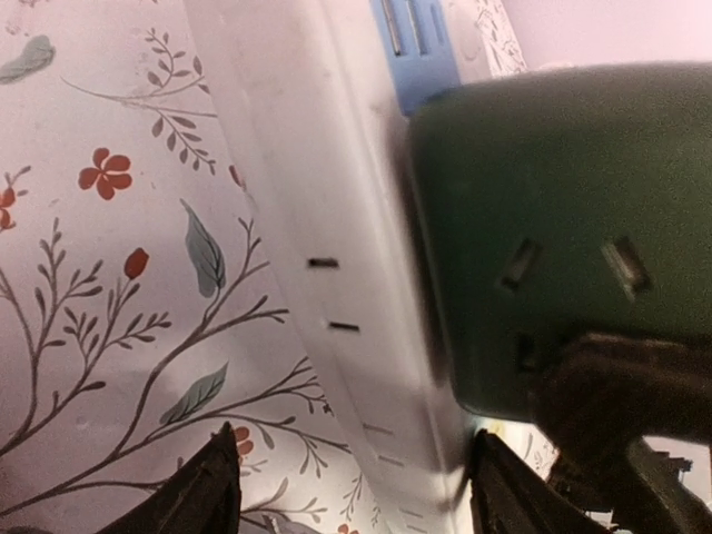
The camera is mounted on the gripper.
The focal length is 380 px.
The distance between the lens and the surface at (x=231, y=325) is 4.7 inches.
Comparing the surface at (x=595, y=218) and the surface at (x=46, y=238), the smaller distance from the camera belongs to the surface at (x=595, y=218).
The surface at (x=595, y=218) and the surface at (x=583, y=425) are 1.1 inches apart.
The surface at (x=131, y=213) sits 4.0 inches from the camera.
The distance between the lens and the surface at (x=297, y=365) is 5.4 inches.
The distance between the lens and the surface at (x=582, y=171) is 1.3 inches.
